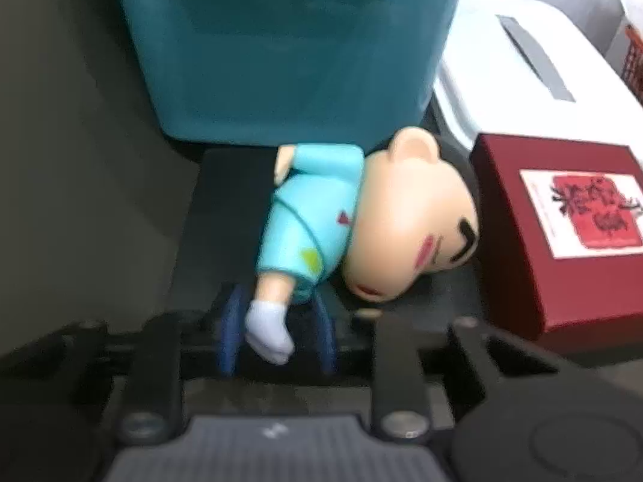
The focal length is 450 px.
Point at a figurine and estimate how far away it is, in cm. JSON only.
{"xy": [397, 214], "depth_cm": 14.8}
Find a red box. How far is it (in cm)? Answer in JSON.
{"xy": [567, 211], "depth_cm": 16.9}
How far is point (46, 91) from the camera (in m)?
0.162
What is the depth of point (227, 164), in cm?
24.8
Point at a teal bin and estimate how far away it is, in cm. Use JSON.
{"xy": [273, 10], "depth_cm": 18.4}
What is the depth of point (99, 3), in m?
0.212
